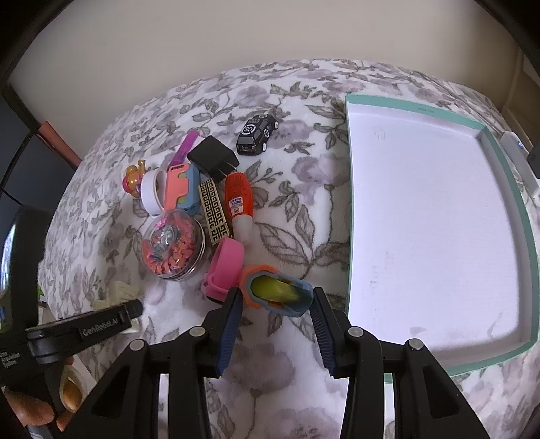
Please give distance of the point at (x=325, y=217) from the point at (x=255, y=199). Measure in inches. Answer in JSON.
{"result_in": 2.8}

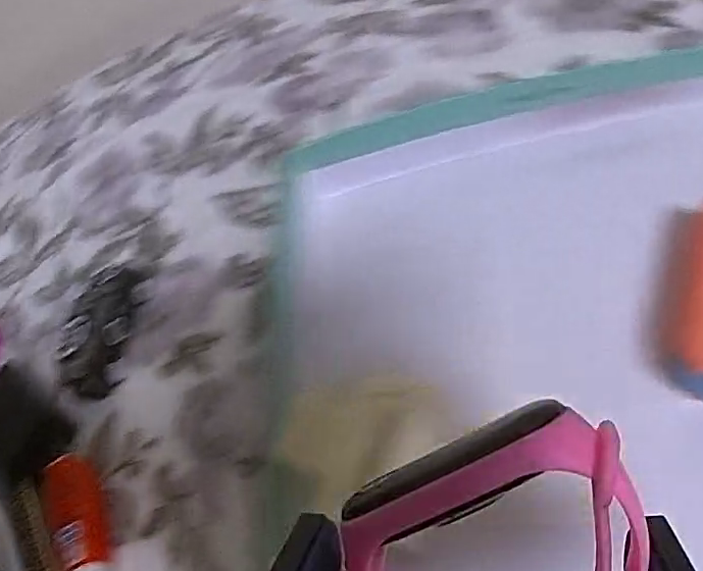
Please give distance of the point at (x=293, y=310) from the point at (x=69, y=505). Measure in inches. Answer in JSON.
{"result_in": 5.0}

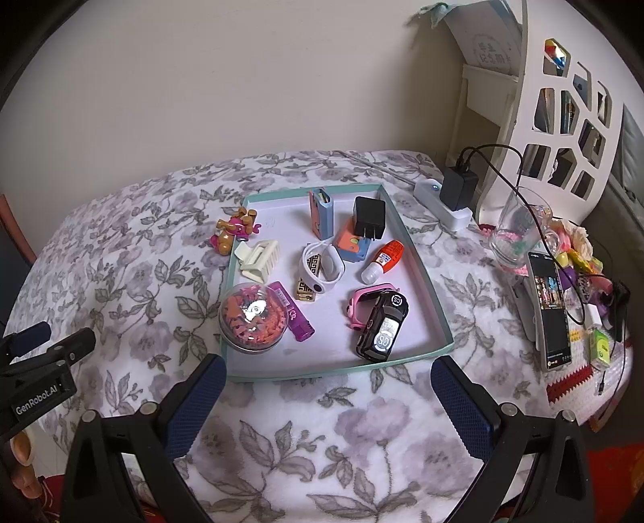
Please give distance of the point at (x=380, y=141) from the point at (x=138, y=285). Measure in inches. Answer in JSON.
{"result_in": 24.1}

